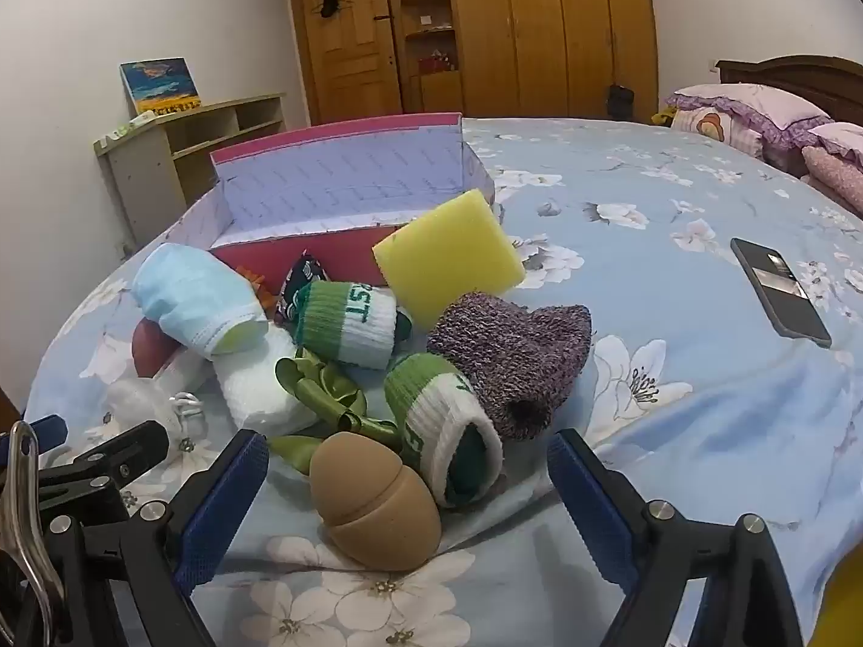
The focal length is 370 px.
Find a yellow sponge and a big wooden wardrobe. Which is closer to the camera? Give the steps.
Yellow sponge: pixel (456, 249), depth ≈ 18.9 cm
Big wooden wardrobe: pixel (537, 33), depth ≈ 194.2 cm
Compare the depths: 18.9 < 194.2
Closer: yellow sponge
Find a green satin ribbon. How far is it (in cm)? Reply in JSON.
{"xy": [332, 402], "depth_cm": 14.5}
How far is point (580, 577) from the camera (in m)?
0.102
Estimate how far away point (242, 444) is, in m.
0.096
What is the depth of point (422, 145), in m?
0.340
